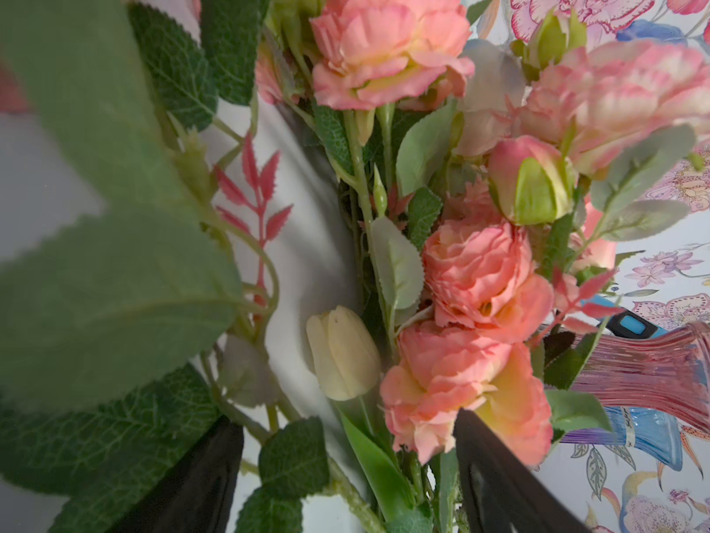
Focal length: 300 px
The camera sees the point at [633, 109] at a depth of 9.7 cm.
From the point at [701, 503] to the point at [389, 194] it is 88.3 cm.
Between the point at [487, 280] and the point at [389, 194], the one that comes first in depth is the point at [487, 280].
